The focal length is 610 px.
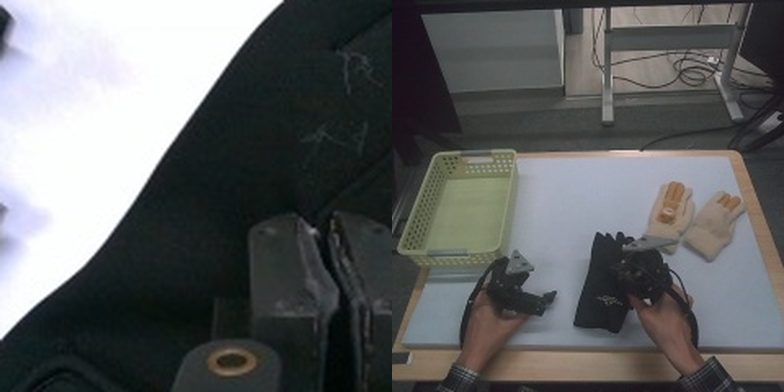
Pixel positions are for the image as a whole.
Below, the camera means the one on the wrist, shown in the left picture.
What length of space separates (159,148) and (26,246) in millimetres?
56

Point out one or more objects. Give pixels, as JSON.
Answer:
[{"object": "black gloves", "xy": [210, 201]}]

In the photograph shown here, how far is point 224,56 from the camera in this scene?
0.235 m

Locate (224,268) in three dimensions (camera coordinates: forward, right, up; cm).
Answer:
(13.3, 0.6, -1.6)

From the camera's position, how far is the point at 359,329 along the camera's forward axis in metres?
0.078

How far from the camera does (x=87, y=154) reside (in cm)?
22.6

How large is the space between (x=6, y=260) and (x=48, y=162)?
3.9 centimetres

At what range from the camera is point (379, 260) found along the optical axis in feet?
0.293

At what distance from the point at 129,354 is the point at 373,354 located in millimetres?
75

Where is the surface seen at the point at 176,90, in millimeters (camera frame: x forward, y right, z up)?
(232, -7, 39)

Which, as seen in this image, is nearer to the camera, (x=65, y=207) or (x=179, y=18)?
(x=65, y=207)

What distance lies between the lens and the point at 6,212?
0.217 m

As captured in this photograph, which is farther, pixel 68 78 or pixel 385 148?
pixel 68 78

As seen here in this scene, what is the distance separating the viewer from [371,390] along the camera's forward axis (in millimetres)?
76

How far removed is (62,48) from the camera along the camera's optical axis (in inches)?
10.13

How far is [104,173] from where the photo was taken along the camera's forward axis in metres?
0.219

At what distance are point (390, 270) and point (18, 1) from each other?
0.241m
